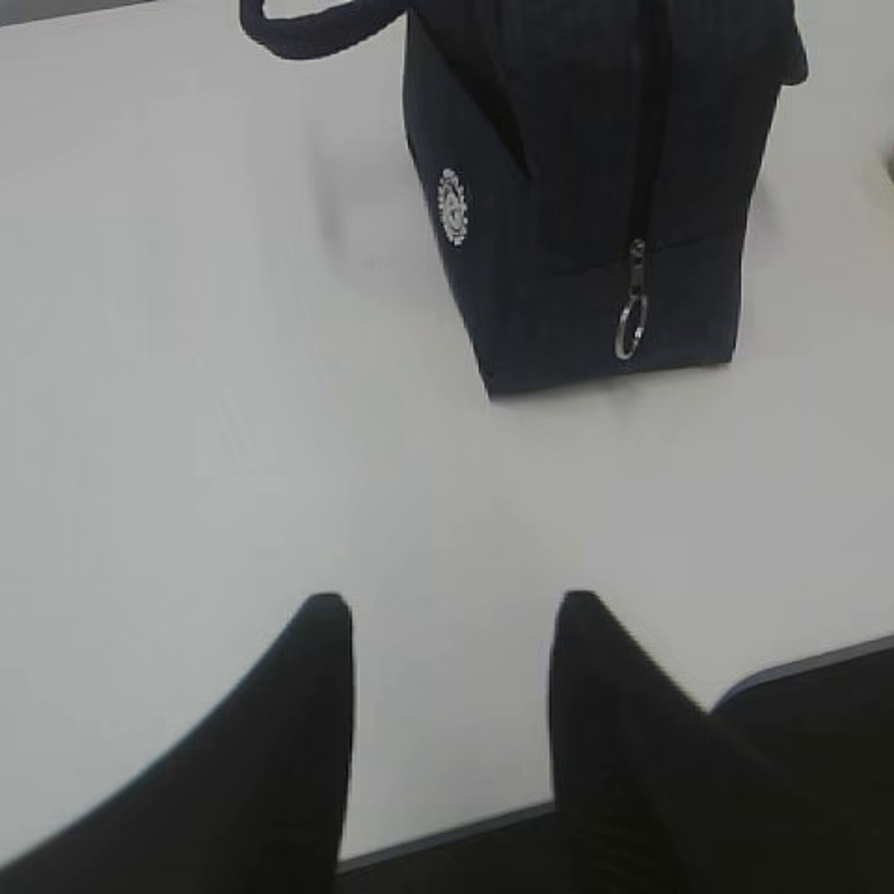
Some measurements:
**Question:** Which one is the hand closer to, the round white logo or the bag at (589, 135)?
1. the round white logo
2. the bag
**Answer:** 2

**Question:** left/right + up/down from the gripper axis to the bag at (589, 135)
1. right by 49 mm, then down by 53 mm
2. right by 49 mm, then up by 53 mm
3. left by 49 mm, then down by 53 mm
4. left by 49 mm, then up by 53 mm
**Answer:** 2

